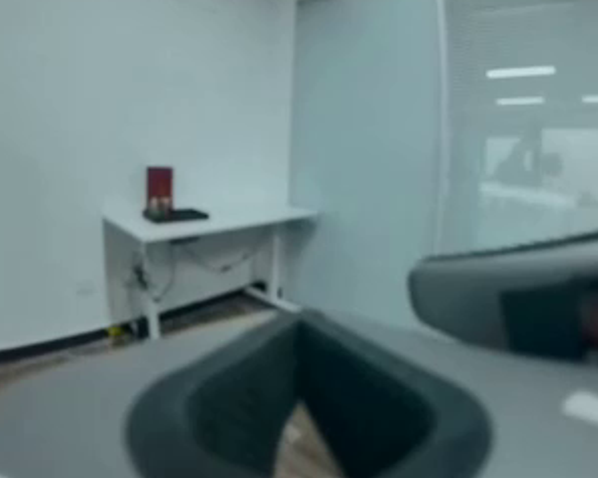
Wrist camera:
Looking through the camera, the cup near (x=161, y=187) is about 61.0 in away.
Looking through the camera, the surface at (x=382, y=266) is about 71.1 in away.
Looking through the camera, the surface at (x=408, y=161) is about 62.3 in away.
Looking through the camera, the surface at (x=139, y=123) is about 59.1 in away.
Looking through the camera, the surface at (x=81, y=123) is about 49.8 in away.
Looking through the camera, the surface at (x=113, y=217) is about 55.2 in away.
